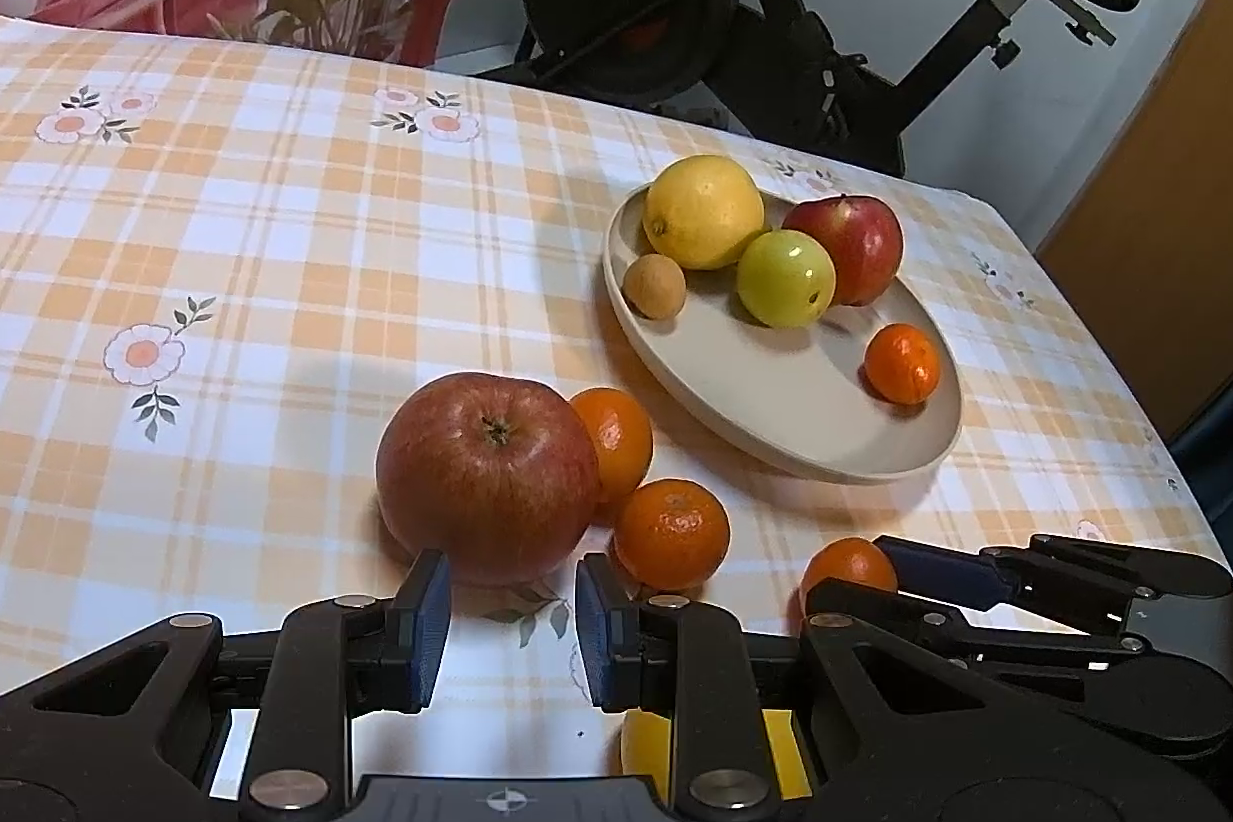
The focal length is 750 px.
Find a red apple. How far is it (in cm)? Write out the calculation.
Position in the image: (487, 475)
Endpoints: (376, 480), (599, 480)
Span in pixels = 599 − 376 = 223 px
Actual span ≈ 6.3 cm
Distance from the camera = focal length × actual span / span in pixels = 750 × 6.3 / 223 = 21.2 cm
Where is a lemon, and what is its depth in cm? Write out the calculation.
Position in the image: (704, 204)
Endpoints: (660, 175), (744, 247)
Span in pixels = √((744 − 660)² + (247 − 175)²) = 111 px
Actual span ≈ 5.2 cm
Distance from the camera = focal length × actual span / span in pixels = 750 × 5.2 / 111 = 35.1 cm
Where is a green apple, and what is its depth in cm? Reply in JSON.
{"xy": [787, 272], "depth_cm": 31.9}
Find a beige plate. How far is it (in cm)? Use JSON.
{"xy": [782, 394], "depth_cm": 32.0}
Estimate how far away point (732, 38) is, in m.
1.201
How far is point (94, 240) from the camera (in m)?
0.281
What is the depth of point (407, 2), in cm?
89.3
